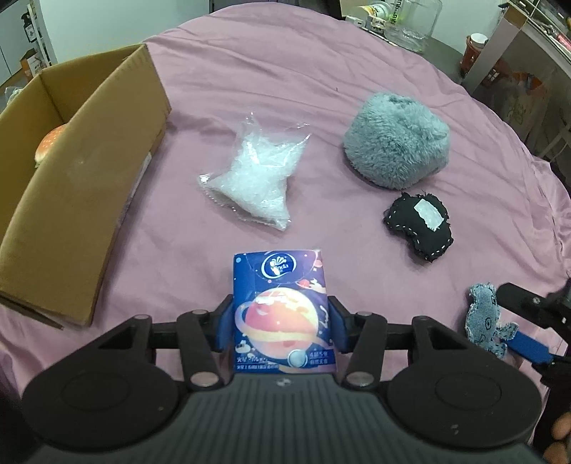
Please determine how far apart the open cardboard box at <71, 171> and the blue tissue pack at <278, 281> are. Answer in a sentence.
distance from the open cardboard box at <71, 171> to the blue tissue pack at <278, 281> is roughly 131 mm
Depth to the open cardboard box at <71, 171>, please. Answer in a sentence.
The depth of the open cardboard box at <71, 171> is 111 mm.
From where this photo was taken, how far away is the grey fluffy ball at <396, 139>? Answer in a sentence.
Relative to the camera, the grey fluffy ball at <396, 139> sits at a depth of 170 mm.
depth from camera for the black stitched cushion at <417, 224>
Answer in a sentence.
From the lens, the black stitched cushion at <417, 224> is about 178 mm away.
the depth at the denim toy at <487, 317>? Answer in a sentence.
From the viewpoint of this photo, the denim toy at <487, 317> is 156 mm away.
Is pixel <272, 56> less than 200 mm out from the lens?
No.
